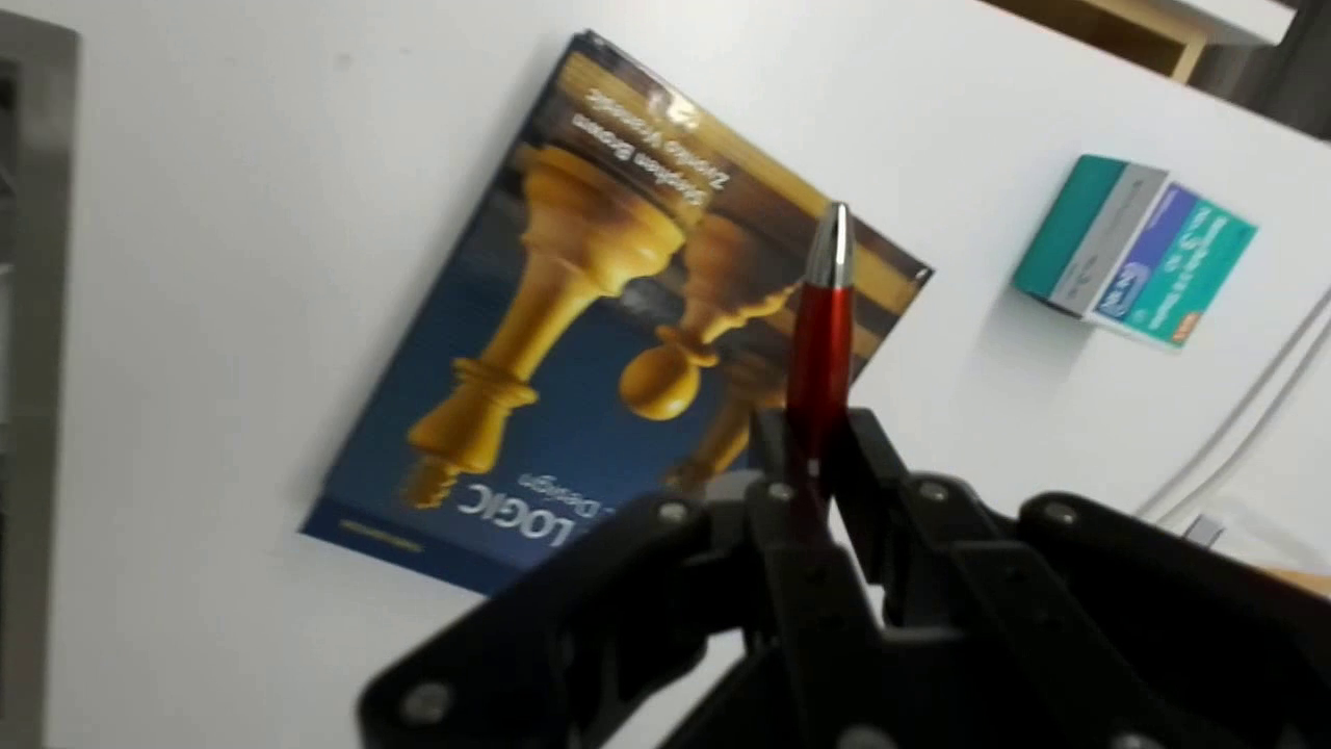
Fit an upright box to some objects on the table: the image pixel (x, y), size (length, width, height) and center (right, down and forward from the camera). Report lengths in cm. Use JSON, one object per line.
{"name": "teal box", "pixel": [1128, 249], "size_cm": [7.3, 6.9, 5.7], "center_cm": [23.1, -6.2, 38.7]}

